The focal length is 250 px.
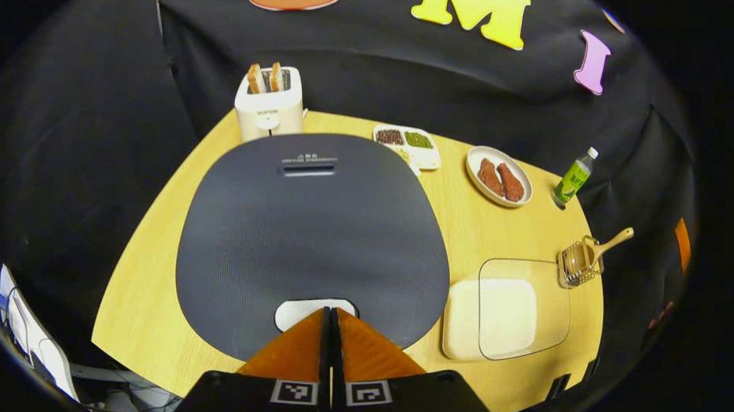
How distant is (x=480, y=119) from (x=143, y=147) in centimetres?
106.5

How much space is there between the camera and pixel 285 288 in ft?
0.47

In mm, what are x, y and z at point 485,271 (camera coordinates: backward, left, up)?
(-364, -198, -120)

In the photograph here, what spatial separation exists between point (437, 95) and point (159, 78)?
2.741ft

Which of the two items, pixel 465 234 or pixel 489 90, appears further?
pixel 489 90

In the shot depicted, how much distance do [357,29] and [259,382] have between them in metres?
0.72

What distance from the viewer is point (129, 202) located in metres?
0.53

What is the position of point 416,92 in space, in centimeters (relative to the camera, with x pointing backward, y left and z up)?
(-63.5, -14.7, 36.6)

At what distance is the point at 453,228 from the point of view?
1.435 feet

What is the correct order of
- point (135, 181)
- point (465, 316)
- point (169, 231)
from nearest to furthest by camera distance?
point (465, 316) < point (169, 231) < point (135, 181)

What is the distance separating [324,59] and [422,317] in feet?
2.24

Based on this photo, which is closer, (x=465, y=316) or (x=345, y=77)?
(x=465, y=316)

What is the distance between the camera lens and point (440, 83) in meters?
0.60

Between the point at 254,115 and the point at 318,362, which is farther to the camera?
the point at 254,115

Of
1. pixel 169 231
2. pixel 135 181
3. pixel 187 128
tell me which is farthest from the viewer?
pixel 187 128

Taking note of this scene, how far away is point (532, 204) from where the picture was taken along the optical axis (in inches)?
20.88

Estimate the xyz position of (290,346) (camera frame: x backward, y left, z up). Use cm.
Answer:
(-9.4, 3.3, -7.4)

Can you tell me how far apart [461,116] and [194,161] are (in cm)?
74.7

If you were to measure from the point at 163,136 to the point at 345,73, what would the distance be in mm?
616

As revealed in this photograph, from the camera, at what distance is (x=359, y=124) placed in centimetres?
61.7

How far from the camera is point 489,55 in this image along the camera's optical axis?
0.51 metres

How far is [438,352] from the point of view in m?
0.28

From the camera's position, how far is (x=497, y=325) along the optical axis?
0.31 m
